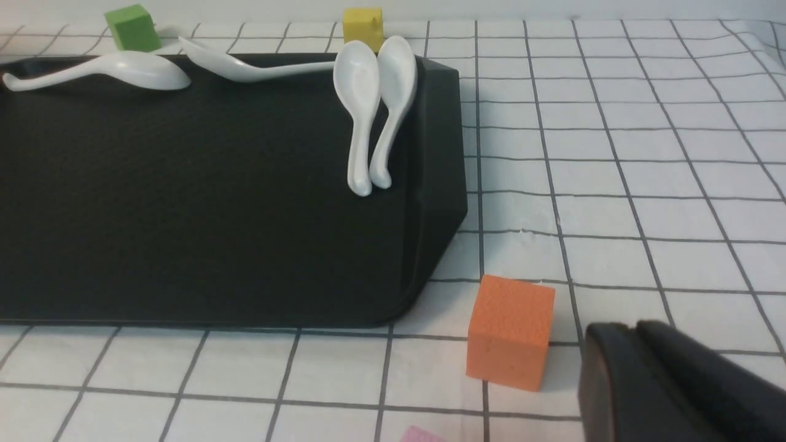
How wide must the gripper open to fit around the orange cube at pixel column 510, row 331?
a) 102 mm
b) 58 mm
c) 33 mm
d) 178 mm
c
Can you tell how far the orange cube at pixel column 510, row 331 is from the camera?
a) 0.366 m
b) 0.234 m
b
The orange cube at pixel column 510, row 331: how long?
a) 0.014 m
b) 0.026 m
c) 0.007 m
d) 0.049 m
d
